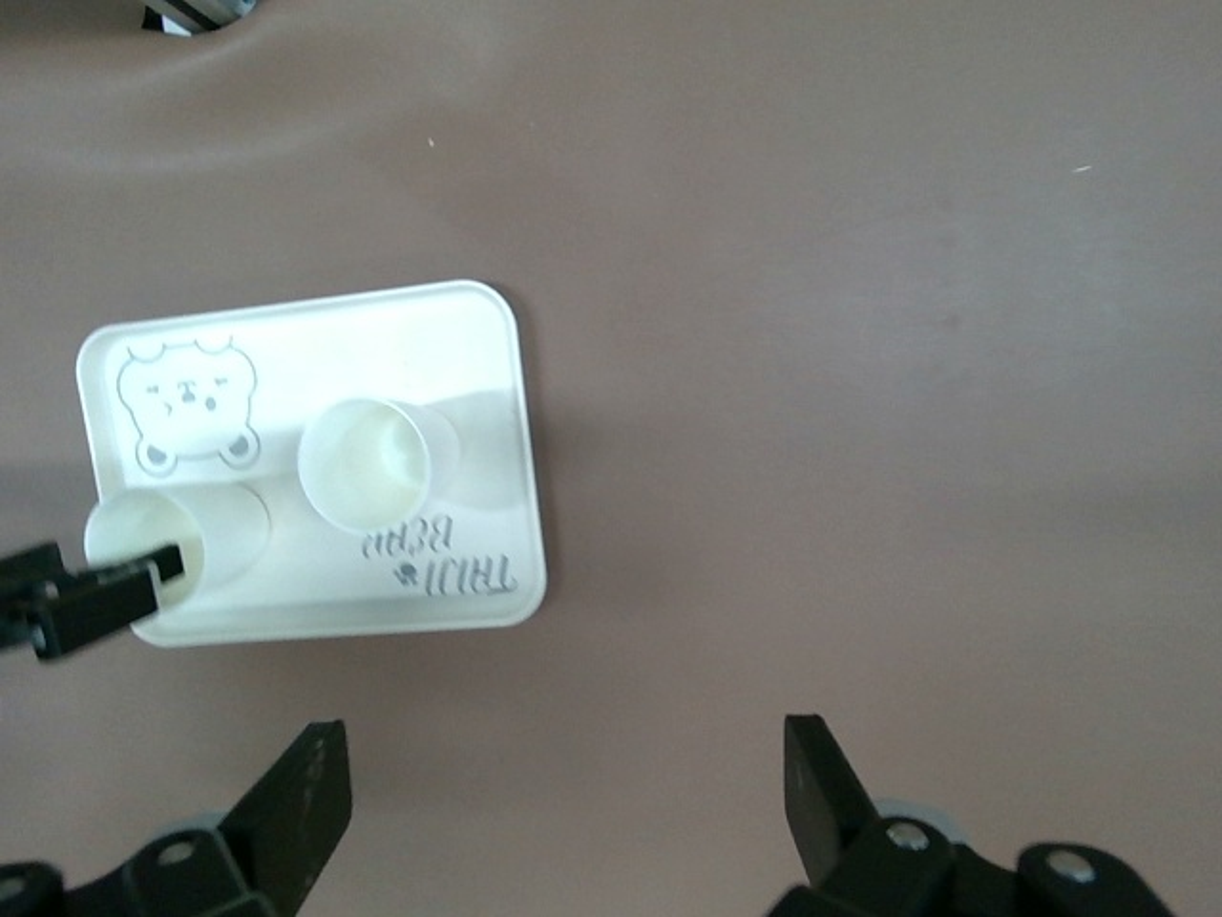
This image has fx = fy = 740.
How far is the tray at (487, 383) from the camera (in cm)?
49.6
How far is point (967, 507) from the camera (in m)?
0.44
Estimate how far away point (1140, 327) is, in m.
0.42
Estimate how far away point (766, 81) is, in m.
0.43
